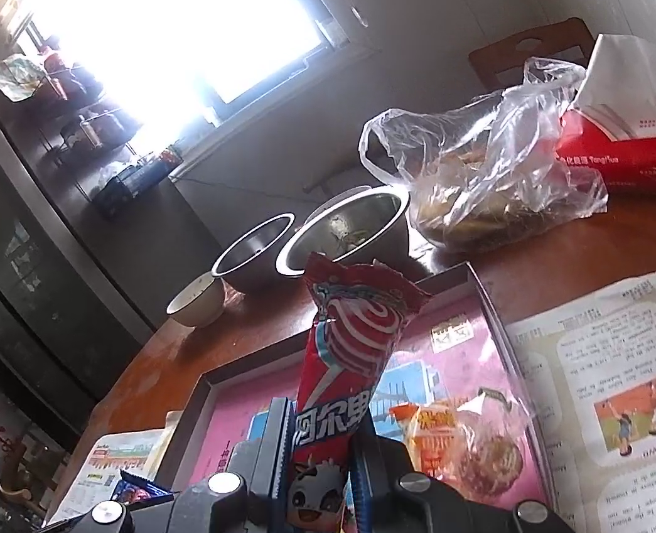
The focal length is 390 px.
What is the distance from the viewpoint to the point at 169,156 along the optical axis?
47.92 inches

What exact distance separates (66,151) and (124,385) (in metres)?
0.77

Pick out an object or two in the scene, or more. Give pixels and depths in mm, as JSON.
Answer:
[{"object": "wrapped cake", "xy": [483, 454], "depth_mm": 145}, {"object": "long red candy packet", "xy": [345, 391], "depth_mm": 97}, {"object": "red tissue pack", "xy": [628, 146], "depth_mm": 280}]

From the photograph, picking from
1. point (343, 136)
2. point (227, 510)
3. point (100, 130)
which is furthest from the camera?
point (343, 136)

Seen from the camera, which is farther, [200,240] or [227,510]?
[200,240]

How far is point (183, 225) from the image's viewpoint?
1.38 metres

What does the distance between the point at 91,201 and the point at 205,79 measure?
26.42 inches

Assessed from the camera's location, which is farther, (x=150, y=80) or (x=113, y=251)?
(x=150, y=80)

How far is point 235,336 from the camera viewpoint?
53.7cm

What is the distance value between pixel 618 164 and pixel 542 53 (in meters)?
0.86

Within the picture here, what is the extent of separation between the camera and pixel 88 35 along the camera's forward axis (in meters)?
1.20

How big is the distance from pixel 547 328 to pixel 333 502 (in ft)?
0.77

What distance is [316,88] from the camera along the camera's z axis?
124.1 centimetres

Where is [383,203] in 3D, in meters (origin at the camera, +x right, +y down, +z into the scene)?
(0.069, -0.079, 0.474)

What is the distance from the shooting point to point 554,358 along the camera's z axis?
227 mm

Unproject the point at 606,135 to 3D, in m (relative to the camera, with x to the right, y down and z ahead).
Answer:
(0.279, -0.141, 0.299)

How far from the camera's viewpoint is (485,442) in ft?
0.48

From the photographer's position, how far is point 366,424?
0.322 ft
